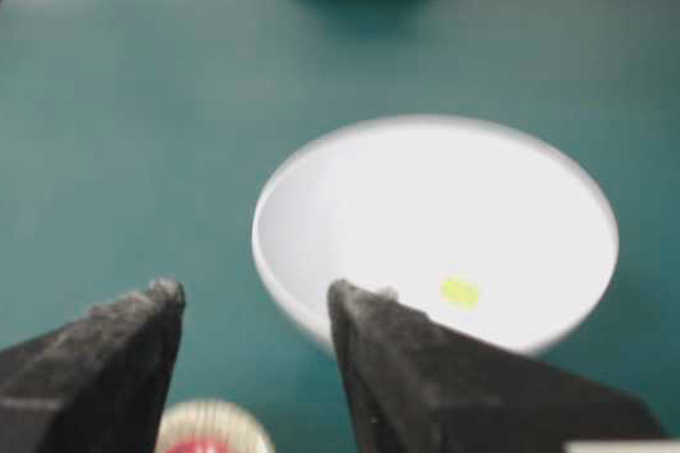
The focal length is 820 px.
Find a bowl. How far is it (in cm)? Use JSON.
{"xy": [377, 211], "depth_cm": 41.7}
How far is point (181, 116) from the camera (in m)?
0.540
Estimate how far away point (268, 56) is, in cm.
58.8
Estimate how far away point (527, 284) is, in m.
0.382
